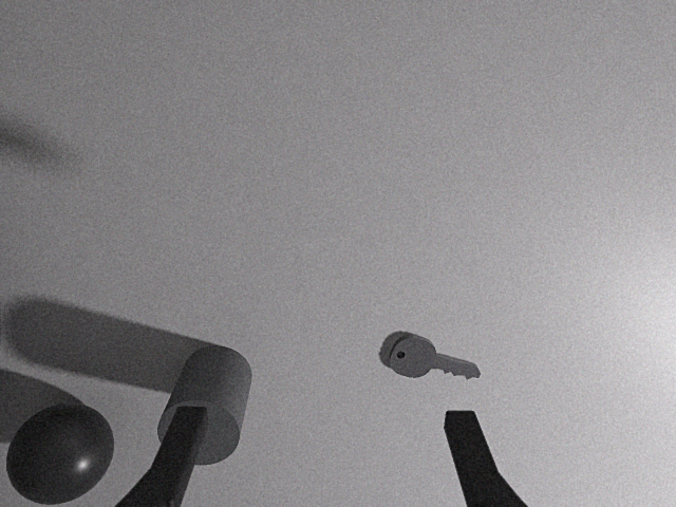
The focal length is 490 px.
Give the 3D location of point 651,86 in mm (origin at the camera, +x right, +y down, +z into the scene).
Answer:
(126, -67, 196)

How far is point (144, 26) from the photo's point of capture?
0.594 feet

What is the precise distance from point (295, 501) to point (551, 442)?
14.2 centimetres

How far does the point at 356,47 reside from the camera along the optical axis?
0.611 ft

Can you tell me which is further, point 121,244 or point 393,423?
point 393,423

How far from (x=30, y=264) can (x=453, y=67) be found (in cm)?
19.7

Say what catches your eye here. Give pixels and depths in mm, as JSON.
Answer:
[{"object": "ball", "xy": [59, 453], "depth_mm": 205}, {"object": "key", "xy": [426, 359], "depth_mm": 234}, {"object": "cylinder", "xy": [218, 391], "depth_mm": 201}]

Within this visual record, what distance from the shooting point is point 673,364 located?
245 mm

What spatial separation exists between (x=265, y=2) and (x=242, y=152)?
0.184ft

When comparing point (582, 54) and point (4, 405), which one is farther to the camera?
point (4, 405)

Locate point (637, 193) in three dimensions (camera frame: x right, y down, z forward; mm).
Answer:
(130, -26, 212)

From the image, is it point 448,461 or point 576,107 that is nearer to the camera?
point 576,107

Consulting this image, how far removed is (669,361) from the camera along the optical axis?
0.244 metres

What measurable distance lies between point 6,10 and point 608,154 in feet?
0.790

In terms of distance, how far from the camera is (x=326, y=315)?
0.745ft

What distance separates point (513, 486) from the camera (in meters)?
0.270

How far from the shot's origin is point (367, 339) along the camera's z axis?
233 mm

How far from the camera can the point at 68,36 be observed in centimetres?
18.1
